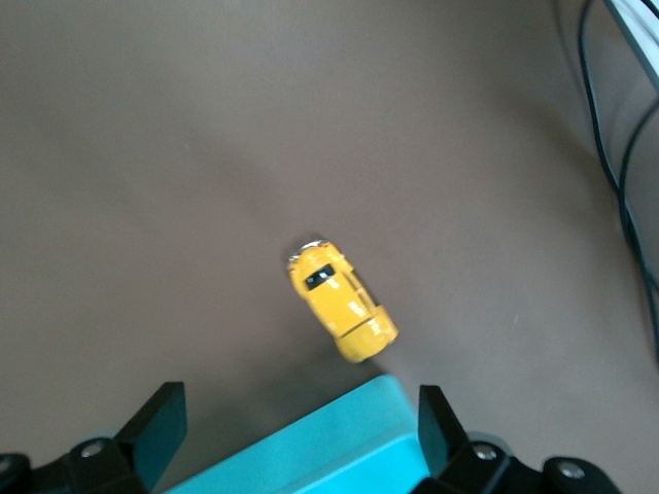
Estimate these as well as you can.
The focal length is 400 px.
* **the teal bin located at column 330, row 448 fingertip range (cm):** 14.4
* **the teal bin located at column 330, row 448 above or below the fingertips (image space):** below
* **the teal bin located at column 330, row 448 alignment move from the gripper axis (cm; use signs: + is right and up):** [1.0, -9.5]
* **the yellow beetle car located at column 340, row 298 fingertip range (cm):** 14.6
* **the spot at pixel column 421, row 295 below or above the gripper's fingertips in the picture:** above
